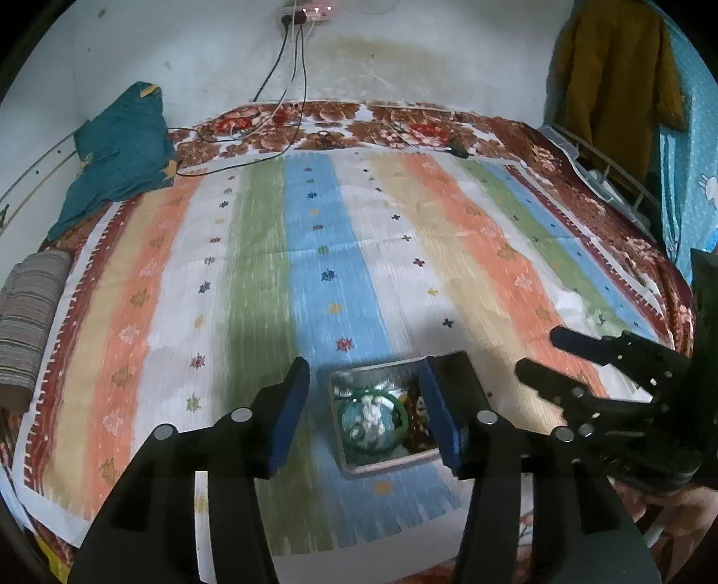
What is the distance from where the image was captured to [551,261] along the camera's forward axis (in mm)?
487

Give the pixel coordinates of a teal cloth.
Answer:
[117, 153]

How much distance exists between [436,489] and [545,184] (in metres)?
1.003

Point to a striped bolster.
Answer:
(27,315)

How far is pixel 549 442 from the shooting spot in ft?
0.213

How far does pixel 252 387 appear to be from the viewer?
0.906ft

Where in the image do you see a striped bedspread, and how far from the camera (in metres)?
(359, 270), 0.409 metres

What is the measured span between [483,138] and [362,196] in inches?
26.46

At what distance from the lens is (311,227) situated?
0.467 meters

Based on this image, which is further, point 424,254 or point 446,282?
point 424,254

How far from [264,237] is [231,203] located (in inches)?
5.96

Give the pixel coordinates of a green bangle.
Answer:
(373, 418)

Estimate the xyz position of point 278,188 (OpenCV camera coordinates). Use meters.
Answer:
(-0.185, -0.232, 0.544)

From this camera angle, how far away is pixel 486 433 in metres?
0.072

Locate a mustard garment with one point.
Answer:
(615, 77)

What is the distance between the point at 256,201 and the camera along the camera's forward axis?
508 millimetres

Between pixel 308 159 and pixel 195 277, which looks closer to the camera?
pixel 195 277

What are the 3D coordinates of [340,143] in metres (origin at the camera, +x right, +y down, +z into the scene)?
(-0.071, -0.455, 0.729)

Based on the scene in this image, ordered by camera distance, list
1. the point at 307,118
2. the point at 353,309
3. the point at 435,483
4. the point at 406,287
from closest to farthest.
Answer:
the point at 435,483
the point at 353,309
the point at 406,287
the point at 307,118

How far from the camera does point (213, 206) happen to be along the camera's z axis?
1.608ft

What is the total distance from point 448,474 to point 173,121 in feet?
4.100

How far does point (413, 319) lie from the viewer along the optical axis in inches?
14.24

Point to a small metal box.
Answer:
[346,449]
